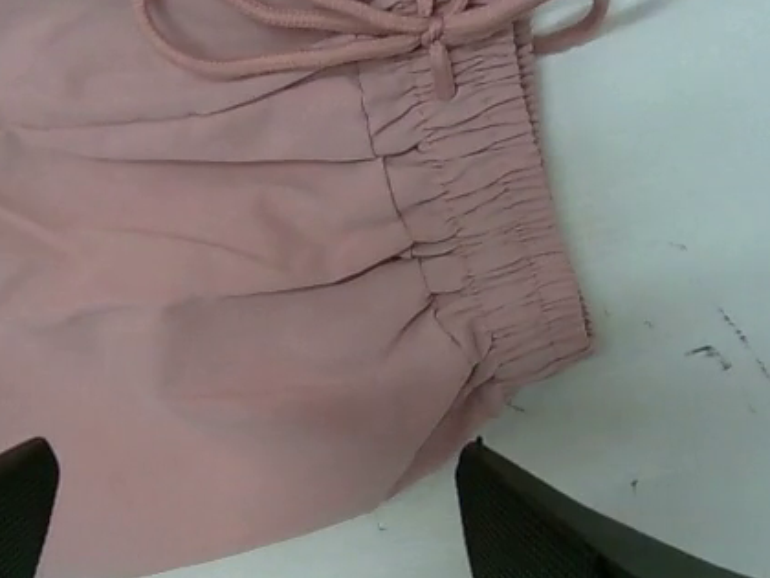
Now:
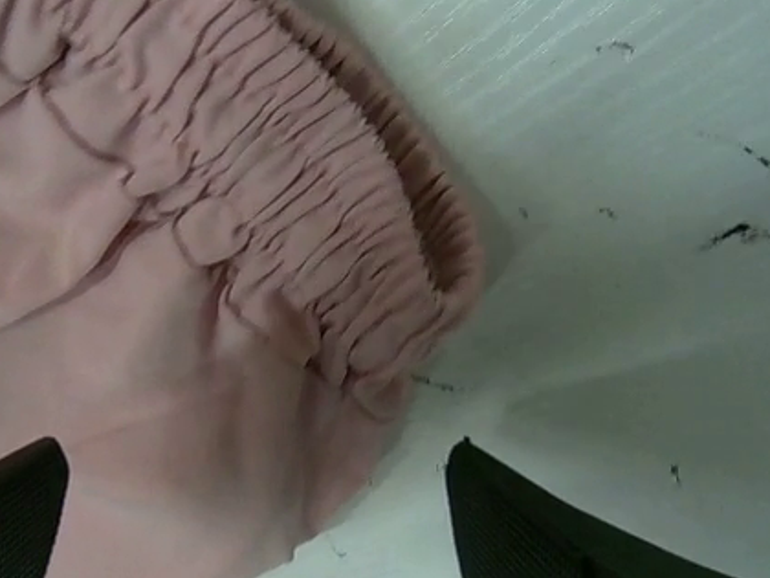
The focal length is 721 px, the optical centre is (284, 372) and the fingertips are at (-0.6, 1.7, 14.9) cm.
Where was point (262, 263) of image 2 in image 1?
[470, 301]
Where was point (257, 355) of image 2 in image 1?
[445, 354]
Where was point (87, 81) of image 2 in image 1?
[414, 170]
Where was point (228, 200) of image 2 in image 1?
[465, 260]
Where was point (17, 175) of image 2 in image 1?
[325, 203]
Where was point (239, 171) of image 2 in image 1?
[484, 247]
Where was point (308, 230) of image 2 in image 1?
[512, 290]
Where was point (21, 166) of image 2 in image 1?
[329, 198]
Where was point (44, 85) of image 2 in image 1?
[385, 161]
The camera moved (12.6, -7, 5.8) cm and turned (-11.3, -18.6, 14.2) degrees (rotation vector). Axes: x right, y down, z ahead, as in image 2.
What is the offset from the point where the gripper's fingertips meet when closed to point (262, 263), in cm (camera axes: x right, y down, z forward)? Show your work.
Match in image 1: (470, 301)
Lens distortion: small
With the camera's turn undone = (470, 301) rotated by (11.3, 18.6, -14.2) degrees = (720, 43)
Shift in x = 720 - 262 = 458 px
Pixels from centre = 720 - 284 = 436 px
Depth = (focal length * move right - pixels from centre * move ahead) / shift = (721 * 12.6 - 436 * 5.8) / 458 = (9084.6 - 2528.8) / 458 = 6555.8 / 458 = 14.3 cm
Right of the camera = (x - centre x) * depth / focal length = (262 - 284) * 14.3 / 721 = -0.4 cm
Down from the camera = (y - centre y) * depth / focal length = (263 - 372) * 14.3 / 721 = -2.2 cm
Offset = (right, down, depth) - fingertips = (-0.4, -2.2, 14.3) - (-0.6, 1.7, 14.9) = (0.2, -3.9, -0.6) cm
Would the fingertips close on that exact spot? no
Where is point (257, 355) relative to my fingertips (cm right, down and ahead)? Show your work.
Match in image 1: (445, 354)
Lens distortion: small
With the camera's turn undone = (445, 354) rotated by (11.3, 18.6, -14.2) degrees = (698, 117)
Shift in x = 698 - 257 = 441 px
Pixels from centre = 698 - 284 = 414 px
Depth = (focal length * move right - pixels from centre * move ahead) / shift = (721 * 12.6 - 414 * 5.8) / 441 = (9084.6 - 2401.2) / 441 = 6683.4 / 441 = 15.2 cm
Right of the camera = (x - centre x) * depth / focal length = (257 - 284) * 15.2 / 721 = -0.6 cm
Down from the camera = (y - centre y) * depth / focal length = (355 - 372) * 15.2 / 721 = -0.4 cm
Offset = (right, down, depth) - fingertips = (-0.6, -0.4, 15.2) - (-0.6, 1.7, 14.9) = (0.0, -2.1, 0.3) cm
Would the fingertips close on that exact spot? no
